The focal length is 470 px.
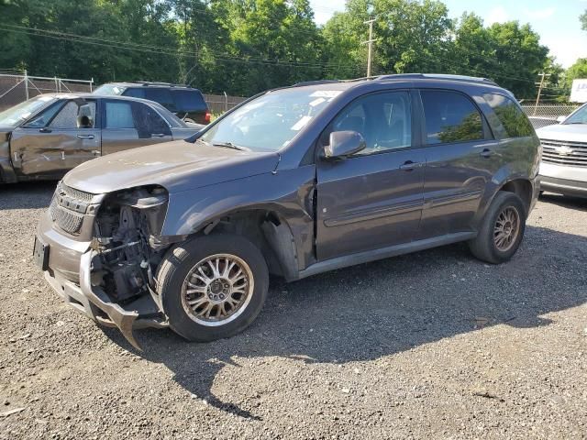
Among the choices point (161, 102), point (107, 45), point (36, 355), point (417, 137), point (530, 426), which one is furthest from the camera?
point (107, 45)

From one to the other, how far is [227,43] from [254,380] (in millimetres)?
55753

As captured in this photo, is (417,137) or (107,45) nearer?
(417,137)

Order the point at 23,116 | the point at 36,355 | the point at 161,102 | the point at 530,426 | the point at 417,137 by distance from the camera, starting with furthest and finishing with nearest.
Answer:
the point at 161,102 → the point at 23,116 → the point at 417,137 → the point at 36,355 → the point at 530,426

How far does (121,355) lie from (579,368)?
3.15 meters

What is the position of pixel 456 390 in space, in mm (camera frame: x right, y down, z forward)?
(1018, 1069, 2969)

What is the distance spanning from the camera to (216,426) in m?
2.55

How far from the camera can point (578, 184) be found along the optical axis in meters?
8.04

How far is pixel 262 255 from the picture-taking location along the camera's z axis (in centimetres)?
377

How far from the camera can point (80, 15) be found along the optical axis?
40.2m

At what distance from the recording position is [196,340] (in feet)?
10.9

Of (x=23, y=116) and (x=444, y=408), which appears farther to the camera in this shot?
(x=23, y=116)

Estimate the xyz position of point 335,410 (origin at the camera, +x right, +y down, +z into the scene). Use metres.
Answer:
(0.24, 1.09, 2.73)

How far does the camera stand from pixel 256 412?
2.68 meters

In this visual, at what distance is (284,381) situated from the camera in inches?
117

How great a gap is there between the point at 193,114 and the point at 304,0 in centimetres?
5445

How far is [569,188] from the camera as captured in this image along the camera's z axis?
8.16m

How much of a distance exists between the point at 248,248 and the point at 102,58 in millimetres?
42968

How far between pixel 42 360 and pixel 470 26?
78.2 meters

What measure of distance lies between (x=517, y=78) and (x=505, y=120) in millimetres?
77653

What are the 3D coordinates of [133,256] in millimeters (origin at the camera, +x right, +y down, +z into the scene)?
(-1093, 247, 3244)

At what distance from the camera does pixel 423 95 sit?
14.8 feet
